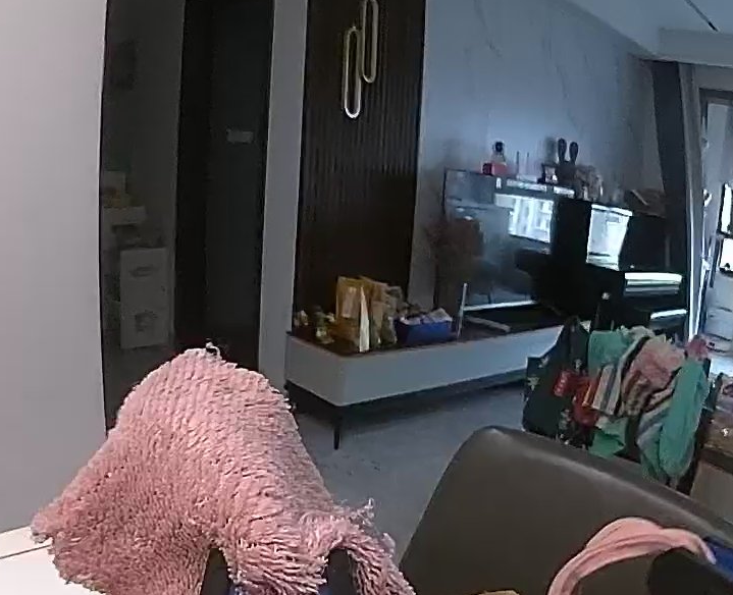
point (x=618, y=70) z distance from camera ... 4.1 m
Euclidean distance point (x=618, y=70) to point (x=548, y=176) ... 1.3 m
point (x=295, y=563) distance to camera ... 0.1 m
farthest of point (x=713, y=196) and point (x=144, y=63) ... point (x=713, y=196)
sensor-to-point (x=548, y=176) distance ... 3.6 m
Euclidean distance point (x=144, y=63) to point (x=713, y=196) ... 4.5 m
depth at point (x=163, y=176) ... 3.5 m
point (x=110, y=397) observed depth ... 2.7 m
